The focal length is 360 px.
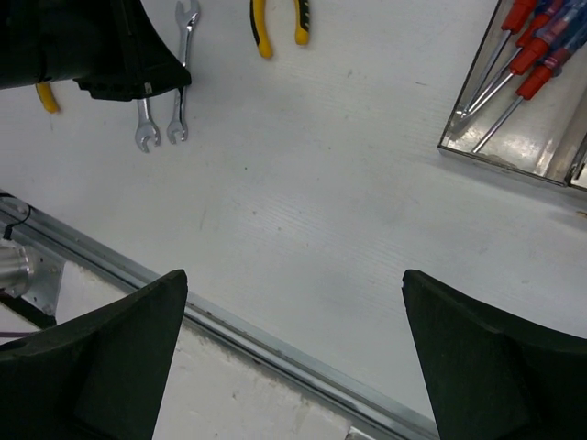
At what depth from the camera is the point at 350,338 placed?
34.1cm

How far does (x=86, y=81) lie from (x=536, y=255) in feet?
1.29

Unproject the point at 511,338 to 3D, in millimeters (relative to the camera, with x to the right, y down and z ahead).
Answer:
(45, 25, 76)

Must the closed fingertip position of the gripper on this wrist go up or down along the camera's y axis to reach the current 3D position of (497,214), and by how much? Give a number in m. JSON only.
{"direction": "up", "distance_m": 0.030}

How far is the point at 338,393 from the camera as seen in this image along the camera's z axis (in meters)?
0.35

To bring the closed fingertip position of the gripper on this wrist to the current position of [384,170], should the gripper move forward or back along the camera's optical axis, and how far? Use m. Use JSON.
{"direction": "forward", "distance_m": 0.166}

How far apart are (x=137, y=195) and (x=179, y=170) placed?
69mm

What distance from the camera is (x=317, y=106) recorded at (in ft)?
1.09

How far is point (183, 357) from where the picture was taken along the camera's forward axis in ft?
1.34

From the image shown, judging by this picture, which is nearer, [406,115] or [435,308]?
[435,308]

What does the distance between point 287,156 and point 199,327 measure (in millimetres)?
217

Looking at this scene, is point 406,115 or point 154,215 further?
point 154,215

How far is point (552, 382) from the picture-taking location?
0.06 m

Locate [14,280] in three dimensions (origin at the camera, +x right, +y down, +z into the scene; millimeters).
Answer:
(-384, 78, 483)

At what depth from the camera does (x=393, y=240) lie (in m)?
0.32

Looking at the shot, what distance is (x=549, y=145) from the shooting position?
266 millimetres

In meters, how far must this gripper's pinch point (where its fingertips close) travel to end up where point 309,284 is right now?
0.21

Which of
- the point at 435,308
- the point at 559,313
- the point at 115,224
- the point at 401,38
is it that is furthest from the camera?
the point at 115,224

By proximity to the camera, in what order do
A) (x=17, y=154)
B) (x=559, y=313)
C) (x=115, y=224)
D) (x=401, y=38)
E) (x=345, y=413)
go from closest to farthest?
(x=559, y=313) → (x=401, y=38) → (x=345, y=413) → (x=115, y=224) → (x=17, y=154)

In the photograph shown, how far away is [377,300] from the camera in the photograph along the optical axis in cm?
32.8

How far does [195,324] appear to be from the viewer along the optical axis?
40.9cm

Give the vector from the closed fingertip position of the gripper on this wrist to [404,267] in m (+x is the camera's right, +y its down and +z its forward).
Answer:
(0.095, 0.016, 0.167)

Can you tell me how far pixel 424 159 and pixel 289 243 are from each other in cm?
14.6

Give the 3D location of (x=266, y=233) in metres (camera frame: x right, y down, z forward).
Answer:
(-0.032, 0.011, 0.364)

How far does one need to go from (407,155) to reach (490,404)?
0.817 ft

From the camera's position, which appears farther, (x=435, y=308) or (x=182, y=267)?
(x=182, y=267)

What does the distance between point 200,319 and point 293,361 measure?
0.12 m
